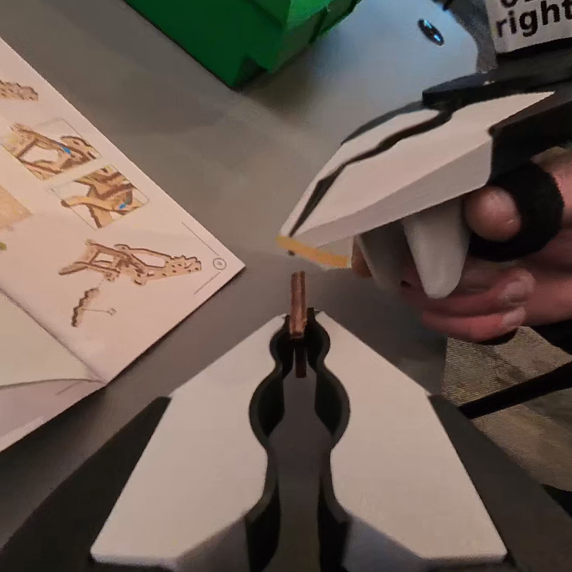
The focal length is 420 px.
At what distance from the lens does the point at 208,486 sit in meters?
0.069

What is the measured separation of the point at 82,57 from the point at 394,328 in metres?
0.217

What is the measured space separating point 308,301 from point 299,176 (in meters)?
0.089

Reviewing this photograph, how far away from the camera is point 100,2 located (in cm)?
27.4

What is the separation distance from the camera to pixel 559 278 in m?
0.198

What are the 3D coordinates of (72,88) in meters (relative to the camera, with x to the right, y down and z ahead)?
(-0.103, -0.092, 0.231)

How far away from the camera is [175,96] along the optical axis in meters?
0.262

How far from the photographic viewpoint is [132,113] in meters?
0.240

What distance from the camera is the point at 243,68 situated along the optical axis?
280 millimetres

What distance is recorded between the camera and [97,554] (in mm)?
58

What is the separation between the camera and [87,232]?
0.623 feet

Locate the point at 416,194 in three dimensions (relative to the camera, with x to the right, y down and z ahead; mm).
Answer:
(38, -25, 126)

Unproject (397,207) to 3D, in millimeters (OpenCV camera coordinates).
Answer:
(32, -21, 126)

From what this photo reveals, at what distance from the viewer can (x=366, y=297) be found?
246 millimetres

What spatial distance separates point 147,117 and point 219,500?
0.730 ft
